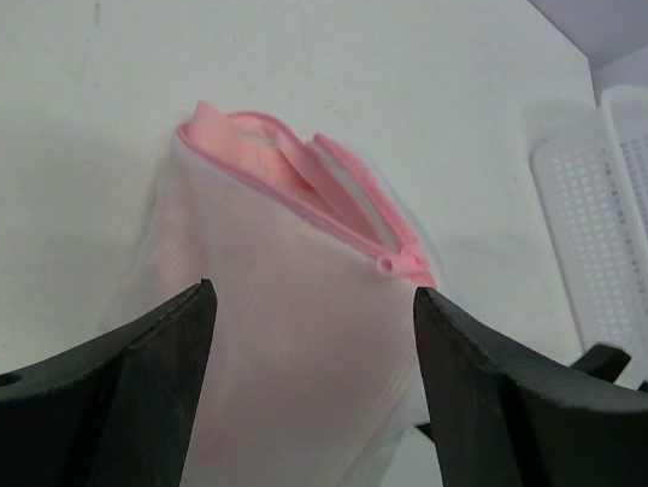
nearer of the spot at column 570, row 306 and the spot at column 423, row 6 = The spot at column 423, row 6
the spot at column 589, row 145 depth (from camera) = 48.4 centimeters
the spot at column 514, row 264 range from camera = 49.1 centimeters
camera-to-spot at column 148, row 218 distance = 25.6 centimeters
camera proximity the spot at column 518, row 75 vs the spot at column 461, row 119 = The spot at column 461, row 119
the spot at column 518, row 75 to the spot at column 514, row 264 straight line = 25.6 centimeters
straight-line distance the spot at column 148, row 218 to the spot at column 461, row 119 = 34.3 centimeters
